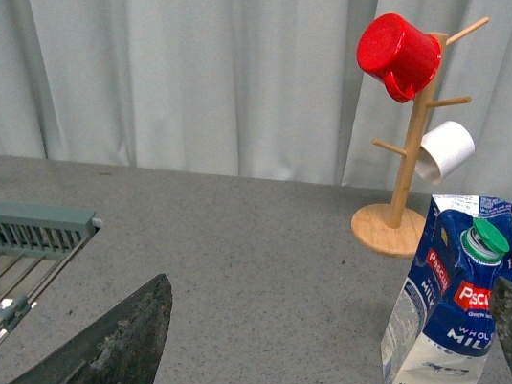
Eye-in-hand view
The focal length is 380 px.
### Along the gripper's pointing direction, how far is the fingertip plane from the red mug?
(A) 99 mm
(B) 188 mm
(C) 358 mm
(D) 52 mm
C

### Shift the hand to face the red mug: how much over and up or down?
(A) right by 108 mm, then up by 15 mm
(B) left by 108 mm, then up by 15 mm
A

